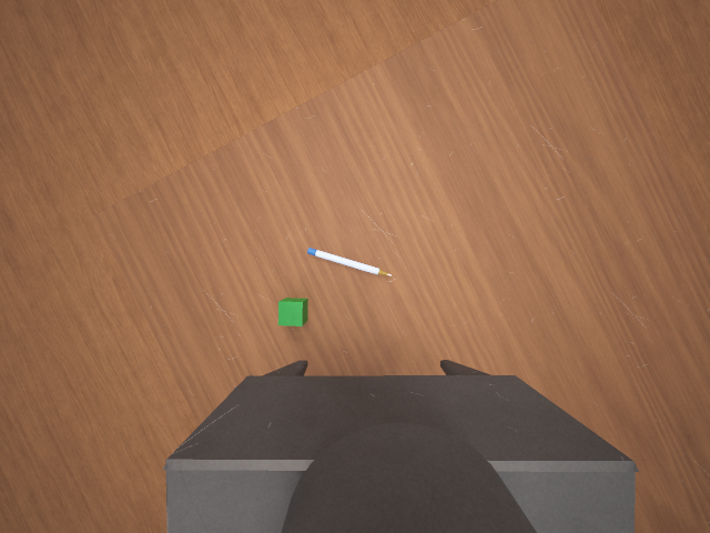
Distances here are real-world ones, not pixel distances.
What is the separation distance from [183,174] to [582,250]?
1.730 feet

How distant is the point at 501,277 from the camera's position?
12.73 inches

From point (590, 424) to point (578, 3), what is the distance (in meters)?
0.529

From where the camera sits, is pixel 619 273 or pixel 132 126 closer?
pixel 619 273

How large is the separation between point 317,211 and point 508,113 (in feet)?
0.890

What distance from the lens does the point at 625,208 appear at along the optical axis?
316 millimetres

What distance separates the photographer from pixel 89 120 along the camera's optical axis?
104.5cm

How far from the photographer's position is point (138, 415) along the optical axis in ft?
3.506

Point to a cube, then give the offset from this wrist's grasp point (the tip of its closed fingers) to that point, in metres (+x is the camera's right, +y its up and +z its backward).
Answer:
(293, 311), offset (-0.087, 0.009, -0.140)

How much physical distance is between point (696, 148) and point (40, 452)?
2.941 metres

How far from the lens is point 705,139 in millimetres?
956

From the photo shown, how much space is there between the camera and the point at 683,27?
949 mm

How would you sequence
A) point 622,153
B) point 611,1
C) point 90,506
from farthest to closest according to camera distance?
1. point 90,506
2. point 611,1
3. point 622,153

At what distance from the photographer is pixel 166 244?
339 mm

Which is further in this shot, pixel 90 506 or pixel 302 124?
pixel 90 506

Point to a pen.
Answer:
[346,261]

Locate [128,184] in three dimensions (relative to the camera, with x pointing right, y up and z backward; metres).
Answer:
(-0.942, 0.338, -1.046)

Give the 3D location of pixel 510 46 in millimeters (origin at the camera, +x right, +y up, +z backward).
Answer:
(196, 276, -316)

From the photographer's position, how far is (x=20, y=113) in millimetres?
1056
